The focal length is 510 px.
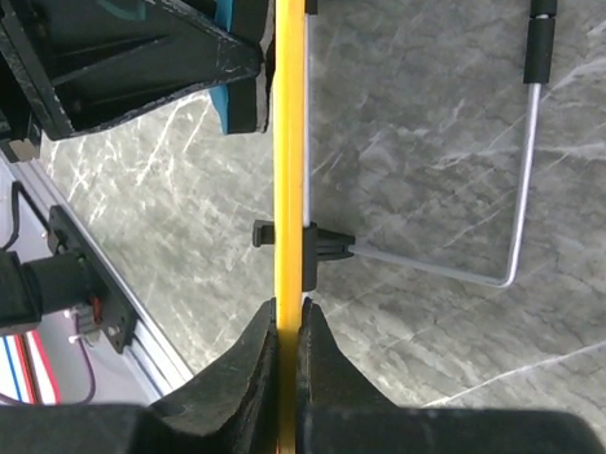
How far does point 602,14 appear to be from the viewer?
20.2cm

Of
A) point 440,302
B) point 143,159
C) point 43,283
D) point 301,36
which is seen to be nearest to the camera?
point 301,36

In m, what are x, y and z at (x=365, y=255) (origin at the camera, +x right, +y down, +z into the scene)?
(0.038, 0.017, 0.307)

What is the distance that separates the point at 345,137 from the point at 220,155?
122 mm

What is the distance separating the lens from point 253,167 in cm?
36.5

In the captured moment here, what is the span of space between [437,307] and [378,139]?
0.10 metres

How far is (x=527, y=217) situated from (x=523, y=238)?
10 mm

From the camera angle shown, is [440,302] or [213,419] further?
[440,302]

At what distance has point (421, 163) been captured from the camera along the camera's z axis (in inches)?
10.63

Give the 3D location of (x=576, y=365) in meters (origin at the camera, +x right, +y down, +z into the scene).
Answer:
(0.128, 0.065, 0.231)

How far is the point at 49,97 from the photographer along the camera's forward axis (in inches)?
7.00

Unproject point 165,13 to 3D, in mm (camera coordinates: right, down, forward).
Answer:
(-49, -76, 184)

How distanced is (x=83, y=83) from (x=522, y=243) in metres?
0.20

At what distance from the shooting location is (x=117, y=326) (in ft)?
1.80

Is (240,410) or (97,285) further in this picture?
(97,285)

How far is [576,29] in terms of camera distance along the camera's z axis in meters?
0.21

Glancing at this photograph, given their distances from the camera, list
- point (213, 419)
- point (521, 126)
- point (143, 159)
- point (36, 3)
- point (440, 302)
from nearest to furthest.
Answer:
point (213, 419) < point (36, 3) < point (521, 126) < point (440, 302) < point (143, 159)

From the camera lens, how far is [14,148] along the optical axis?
0.17m

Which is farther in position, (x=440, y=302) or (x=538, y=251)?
(x=440, y=302)

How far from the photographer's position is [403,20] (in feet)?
0.87

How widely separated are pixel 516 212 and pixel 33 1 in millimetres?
211

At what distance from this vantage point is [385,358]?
1.019 feet

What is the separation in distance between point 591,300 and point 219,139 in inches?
10.64
